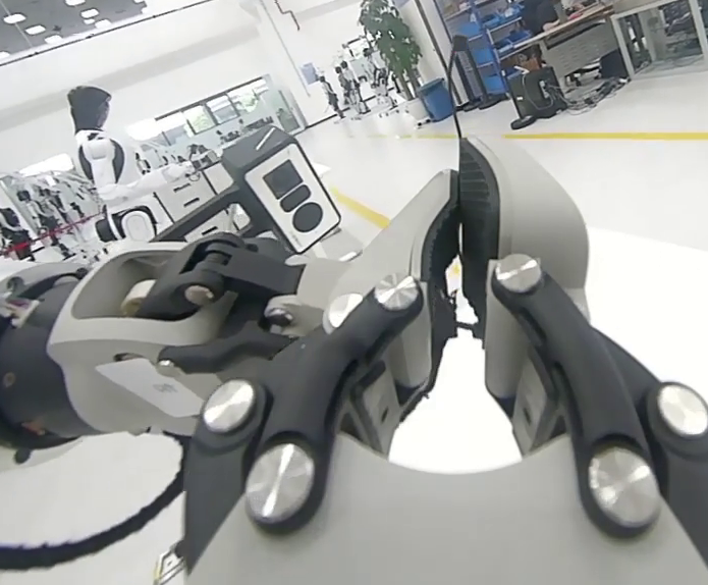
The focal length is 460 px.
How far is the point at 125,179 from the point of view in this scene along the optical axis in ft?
9.106

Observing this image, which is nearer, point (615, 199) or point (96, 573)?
point (96, 573)

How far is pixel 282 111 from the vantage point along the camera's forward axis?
24.243 feet

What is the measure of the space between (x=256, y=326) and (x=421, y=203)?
0.273 ft

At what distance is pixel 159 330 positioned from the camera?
0.578 ft

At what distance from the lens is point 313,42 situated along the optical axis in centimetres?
688.2

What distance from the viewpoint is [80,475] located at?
96.98 inches

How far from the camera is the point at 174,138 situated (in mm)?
7305

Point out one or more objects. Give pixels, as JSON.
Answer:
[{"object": "zip tie", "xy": [458, 47]}]

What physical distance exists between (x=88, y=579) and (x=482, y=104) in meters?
4.781

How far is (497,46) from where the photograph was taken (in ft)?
14.019

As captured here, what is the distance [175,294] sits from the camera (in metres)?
0.170

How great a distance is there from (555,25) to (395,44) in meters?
2.095

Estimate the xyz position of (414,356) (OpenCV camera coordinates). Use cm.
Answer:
(1.2, 1.1, 9.2)

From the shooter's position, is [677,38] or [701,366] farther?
[677,38]

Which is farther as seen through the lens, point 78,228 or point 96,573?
point 78,228

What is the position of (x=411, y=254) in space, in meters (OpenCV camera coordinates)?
(0.013, -0.009, 0.100)

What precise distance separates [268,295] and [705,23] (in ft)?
14.760
